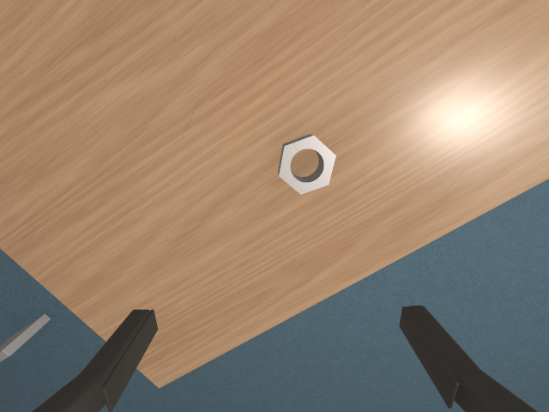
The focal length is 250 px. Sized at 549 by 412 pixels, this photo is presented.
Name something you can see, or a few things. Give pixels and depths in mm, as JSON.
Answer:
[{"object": "nut", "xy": [320, 172], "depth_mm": 193}]

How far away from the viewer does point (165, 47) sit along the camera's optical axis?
178 millimetres

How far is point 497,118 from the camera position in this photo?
0.649 feet

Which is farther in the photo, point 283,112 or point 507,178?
point 507,178

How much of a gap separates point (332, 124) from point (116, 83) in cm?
16.3

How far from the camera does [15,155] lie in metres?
0.199

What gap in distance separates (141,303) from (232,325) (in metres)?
0.092

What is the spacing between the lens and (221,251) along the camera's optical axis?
0.751ft

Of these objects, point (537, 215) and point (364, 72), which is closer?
point (364, 72)

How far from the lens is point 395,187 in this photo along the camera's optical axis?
0.214 metres

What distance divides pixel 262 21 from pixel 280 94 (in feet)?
0.157

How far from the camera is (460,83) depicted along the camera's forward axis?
189 mm

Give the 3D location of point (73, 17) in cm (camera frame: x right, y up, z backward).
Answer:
(-13.6, 12.8, -17.1)

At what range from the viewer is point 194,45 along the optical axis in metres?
0.178

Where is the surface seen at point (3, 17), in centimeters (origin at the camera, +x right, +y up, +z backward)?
(-18.3, 12.7, -17.0)

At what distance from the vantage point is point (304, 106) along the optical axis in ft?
0.629

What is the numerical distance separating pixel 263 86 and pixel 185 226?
0.431 feet

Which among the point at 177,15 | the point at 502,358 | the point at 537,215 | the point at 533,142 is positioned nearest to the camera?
the point at 177,15
